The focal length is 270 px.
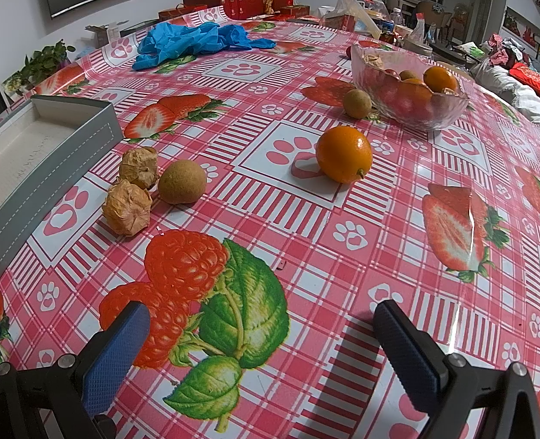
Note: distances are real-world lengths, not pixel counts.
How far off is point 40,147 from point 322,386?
30.7 cm

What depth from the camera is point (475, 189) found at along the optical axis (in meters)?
0.168

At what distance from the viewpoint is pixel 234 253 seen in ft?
0.425

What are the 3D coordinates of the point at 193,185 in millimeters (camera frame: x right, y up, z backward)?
(-41, 18, -137)

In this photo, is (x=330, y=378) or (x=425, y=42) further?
(x=425, y=42)

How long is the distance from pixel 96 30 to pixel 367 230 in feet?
6.557

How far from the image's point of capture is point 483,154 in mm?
203

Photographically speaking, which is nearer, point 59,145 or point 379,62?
point 59,145

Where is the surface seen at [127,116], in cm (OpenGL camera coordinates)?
(-13.6, 10.1, -21.6)

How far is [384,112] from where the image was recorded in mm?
212

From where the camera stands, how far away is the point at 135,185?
5.05 inches

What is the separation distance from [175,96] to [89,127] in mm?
106

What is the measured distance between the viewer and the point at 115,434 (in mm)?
66

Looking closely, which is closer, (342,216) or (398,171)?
(342,216)

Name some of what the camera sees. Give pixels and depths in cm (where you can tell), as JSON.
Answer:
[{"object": "orange", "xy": [344, 154], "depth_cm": 14.2}, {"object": "tablecloth", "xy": [311, 236], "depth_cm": 13.7}, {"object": "glass bowl", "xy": [410, 106]}, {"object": "brown round fruit", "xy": [182, 182], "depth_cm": 13.6}]

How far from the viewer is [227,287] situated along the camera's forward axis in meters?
0.118

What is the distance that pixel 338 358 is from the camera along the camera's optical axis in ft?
0.325

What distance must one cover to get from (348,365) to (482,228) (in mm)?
137
